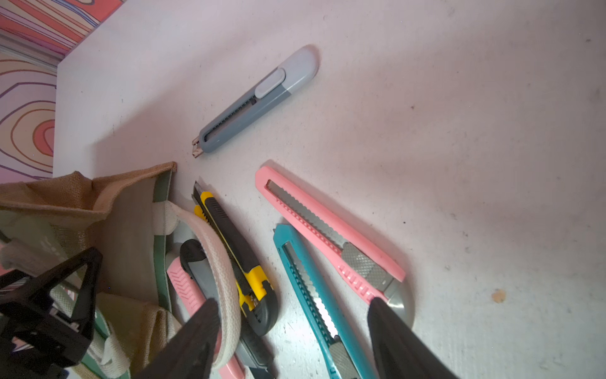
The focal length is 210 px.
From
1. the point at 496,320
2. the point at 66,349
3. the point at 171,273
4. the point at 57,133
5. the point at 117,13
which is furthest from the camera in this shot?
the point at 57,133

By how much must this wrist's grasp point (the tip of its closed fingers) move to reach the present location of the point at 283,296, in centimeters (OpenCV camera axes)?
(-1.0, 4.2, 10.1)

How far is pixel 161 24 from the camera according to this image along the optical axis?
1.045 feet

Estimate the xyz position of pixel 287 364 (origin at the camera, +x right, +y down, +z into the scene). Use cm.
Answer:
(-0.6, 14.7, 19.1)

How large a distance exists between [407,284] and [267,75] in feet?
0.65

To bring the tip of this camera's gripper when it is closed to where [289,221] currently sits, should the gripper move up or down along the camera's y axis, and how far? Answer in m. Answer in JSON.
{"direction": "up", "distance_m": 0.024}

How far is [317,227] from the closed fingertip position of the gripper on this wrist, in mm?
83

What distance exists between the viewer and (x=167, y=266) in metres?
0.25

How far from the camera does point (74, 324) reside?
0.18 m

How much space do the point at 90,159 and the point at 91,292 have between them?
32.4 cm

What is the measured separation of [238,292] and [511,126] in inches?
8.92

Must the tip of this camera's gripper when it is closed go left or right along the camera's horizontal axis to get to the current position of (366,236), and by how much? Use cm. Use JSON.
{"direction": "right", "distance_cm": 5.5}

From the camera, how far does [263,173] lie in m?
0.20

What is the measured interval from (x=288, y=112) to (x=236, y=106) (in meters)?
0.06

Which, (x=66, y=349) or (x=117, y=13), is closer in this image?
(x=66, y=349)

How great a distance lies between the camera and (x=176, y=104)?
0.29 m

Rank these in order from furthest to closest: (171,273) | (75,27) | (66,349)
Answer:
(75,27)
(171,273)
(66,349)

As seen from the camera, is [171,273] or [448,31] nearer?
[448,31]

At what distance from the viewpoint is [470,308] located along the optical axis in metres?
0.13

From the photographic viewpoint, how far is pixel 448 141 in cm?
14.1

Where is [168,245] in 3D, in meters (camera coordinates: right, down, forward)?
(-0.160, 0.067, 0.271)

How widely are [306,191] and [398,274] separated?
9.1 cm

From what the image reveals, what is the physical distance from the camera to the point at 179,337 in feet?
0.23

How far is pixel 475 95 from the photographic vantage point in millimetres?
136

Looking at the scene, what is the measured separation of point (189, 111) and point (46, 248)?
19.8 centimetres

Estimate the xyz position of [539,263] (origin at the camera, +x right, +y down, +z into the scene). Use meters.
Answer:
(0.138, 0.038, 0.119)

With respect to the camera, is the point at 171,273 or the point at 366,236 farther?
the point at 171,273
